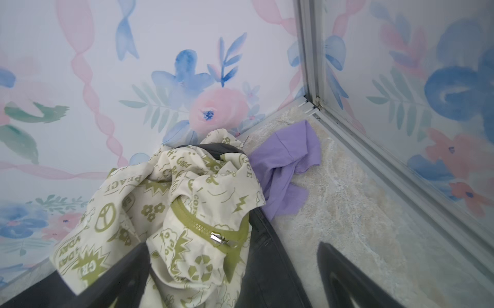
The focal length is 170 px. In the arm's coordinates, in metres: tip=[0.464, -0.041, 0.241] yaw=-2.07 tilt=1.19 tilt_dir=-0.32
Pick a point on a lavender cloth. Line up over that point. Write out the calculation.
Lavender cloth: at (286, 163)
Where the gripper would land: (290, 282)
Error right in the image ~ 0.030 m (as if seen from straight overhead; perspective puts the point's pixel left of the landing spot)
Error up in the image ~ 0.166 m
Image right, in the arm's axes = (cos(yaw), sin(yaw)) = (cos(-2.07), sin(-2.07)) = (-0.479, -0.878)
Image up, in the arm's axes = (-sin(yaw), cos(yaw)) = (0.878, -0.479)
Move = error right * image right + error up * image up = 0.030 * (-0.479, -0.878) + 0.166 * (0.878, -0.479) = (0.131, -0.106) m
New position = tip + move = (0.464, -0.041) + (0.131, -0.106) = (0.595, -0.147) m
Distance to move = sqrt(0.131**2 + (-0.106)**2) = 0.169 m
Already lined up (within 0.02 m)? 0.169 >= 0.02, so no
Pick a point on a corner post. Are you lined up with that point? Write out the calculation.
Corner post: at (310, 53)
Where the gripper would land: (290, 282)
Error right in the image ~ 0.129 m
Error up in the image ~ 0.362 m
Image right, in the arm's axes = (cos(yaw), sin(yaw)) = (cos(-2.07), sin(-2.07)) = (-0.479, -0.878)
Image up, in the arm's axes = (-sin(yaw), cos(yaw)) = (0.878, -0.479)
Move = error right * image right + error up * image up = 0.129 * (-0.479, -0.878) + 0.362 * (0.878, -0.479) = (0.256, -0.287) m
New position = tip + move = (0.464, -0.041) + (0.256, -0.287) = (0.720, -0.328) m
Distance to move = sqrt(0.256**2 + (-0.287)**2) = 0.385 m
Lined up (within 0.02 m)? 0.385 >= 0.02, so no
